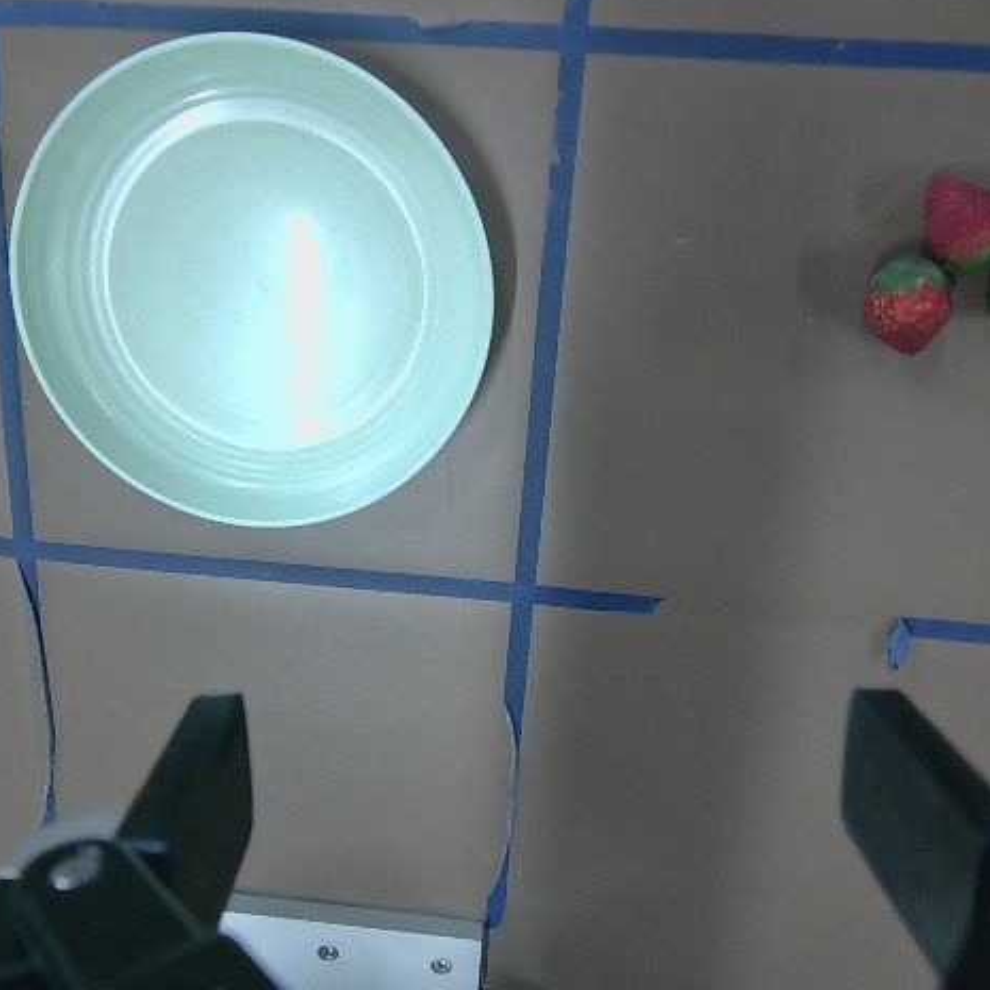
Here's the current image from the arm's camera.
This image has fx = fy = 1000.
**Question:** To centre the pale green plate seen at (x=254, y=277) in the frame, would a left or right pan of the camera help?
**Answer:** left

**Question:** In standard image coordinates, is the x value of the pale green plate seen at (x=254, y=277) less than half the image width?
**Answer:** yes

